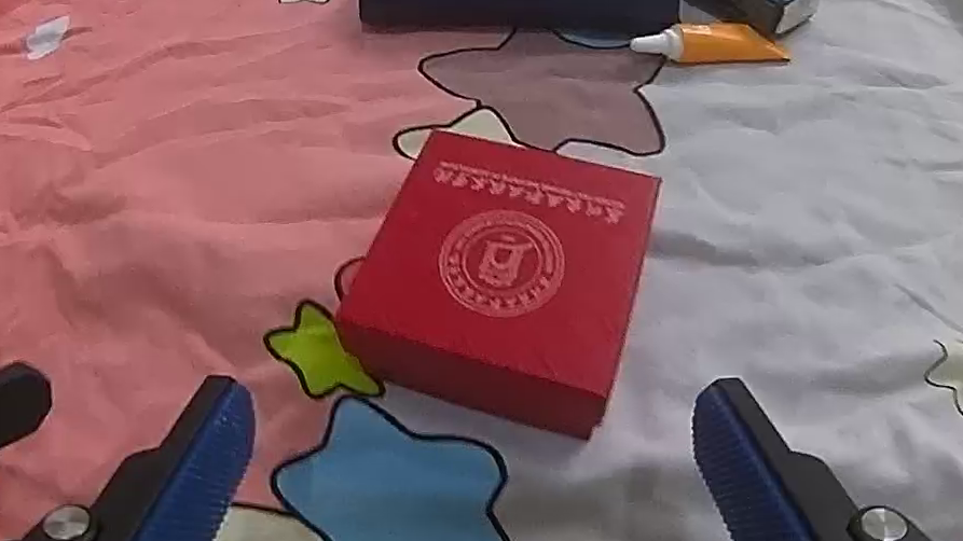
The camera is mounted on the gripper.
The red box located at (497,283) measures 6.7 cm across.
